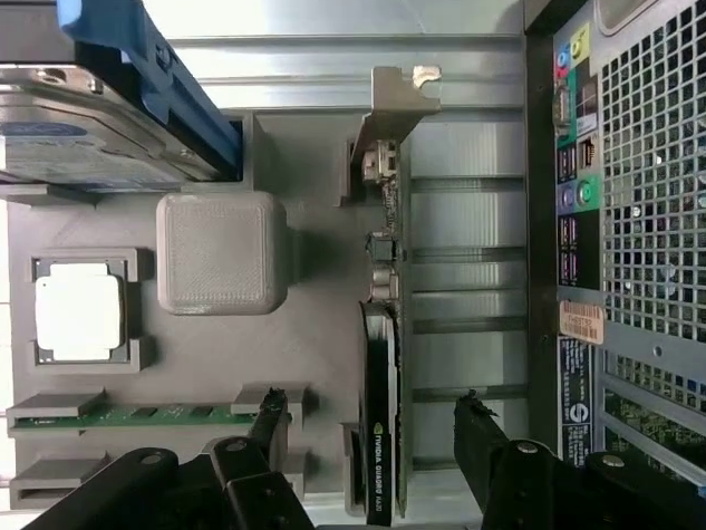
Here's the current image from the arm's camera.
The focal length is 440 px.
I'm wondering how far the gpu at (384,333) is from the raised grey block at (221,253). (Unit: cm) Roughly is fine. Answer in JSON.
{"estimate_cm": 9}
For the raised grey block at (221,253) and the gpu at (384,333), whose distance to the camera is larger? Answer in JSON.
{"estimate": "gpu"}
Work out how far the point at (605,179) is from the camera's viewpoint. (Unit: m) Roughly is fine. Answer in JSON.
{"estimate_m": 0.19}
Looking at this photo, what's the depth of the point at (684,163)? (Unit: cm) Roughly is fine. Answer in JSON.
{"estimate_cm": 15}
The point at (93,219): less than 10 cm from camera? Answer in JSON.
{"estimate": false}
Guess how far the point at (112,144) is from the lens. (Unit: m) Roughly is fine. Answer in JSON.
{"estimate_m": 0.14}
